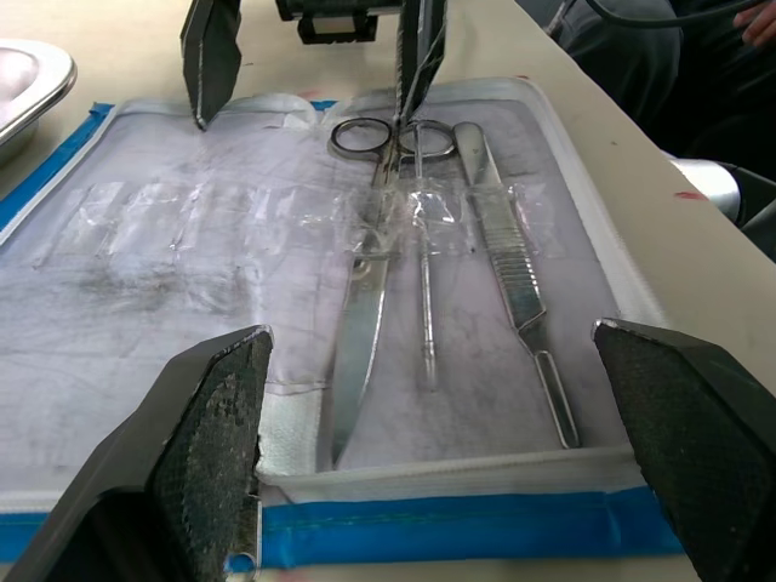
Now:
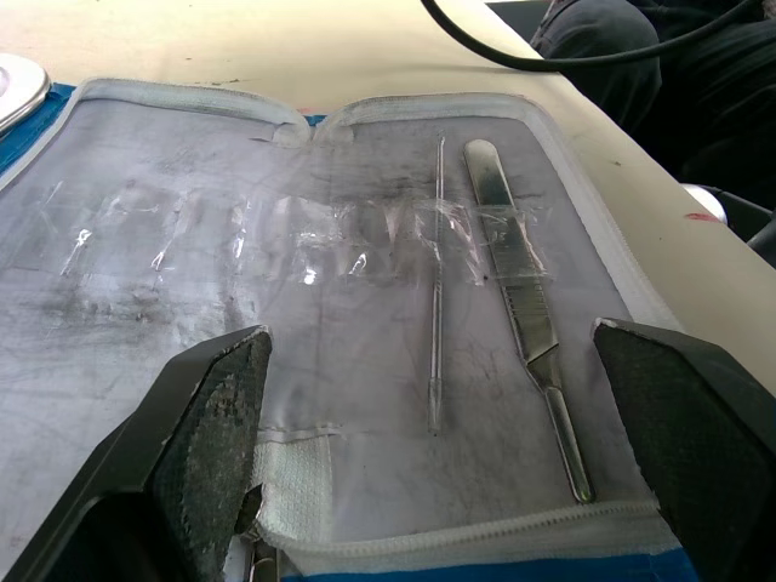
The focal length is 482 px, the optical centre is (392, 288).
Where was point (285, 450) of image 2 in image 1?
[282, 401]
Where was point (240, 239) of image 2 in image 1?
[249, 219]
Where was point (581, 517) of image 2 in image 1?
[545, 461]
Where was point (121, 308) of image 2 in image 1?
[144, 282]
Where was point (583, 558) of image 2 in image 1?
[544, 493]
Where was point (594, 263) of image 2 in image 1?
[578, 236]
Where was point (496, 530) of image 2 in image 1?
[465, 468]
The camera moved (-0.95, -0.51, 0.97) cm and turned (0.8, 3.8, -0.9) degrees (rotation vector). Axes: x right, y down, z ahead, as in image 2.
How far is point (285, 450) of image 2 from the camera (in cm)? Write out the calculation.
Match in image 1: (282, 401)
Lens distortion: small
Corrected for the turn = (282, 401) rotated by (-0.8, -3.8, 0.9) degrees = (245, 408)
Parallax in y = 408 - 450 = -42 px
Pixels from centre = 408 - 288 = 120 px
Depth = (focal length · move down - pixels from centre · move ahead) / parallax = (482 · (-0.51) - 120 · 0.97) / (-42) = (-245.82 - 116.4) / (-42) = -362.22 / (-42) = 8.6 cm
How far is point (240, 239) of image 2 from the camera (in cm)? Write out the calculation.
Match in image 1: (249, 219)
Lens distortion: small
Corrected for the turn = (249, 219) rotated by (-0.8, -3.8, 0.9) degrees = (215, 222)
Parallax in x = 215 - 240 = -25 px
Pixels from centre = 215 - 392 = -177 px
Depth = (focal length · move right - pixels from centre · move ahead) / parallax = (482 · (-0.95) - (-177) · 0.97) / (-25) = (-457.9 - (-171.69)) / (-25) = -286.21 / (-25) = 11.4 cm
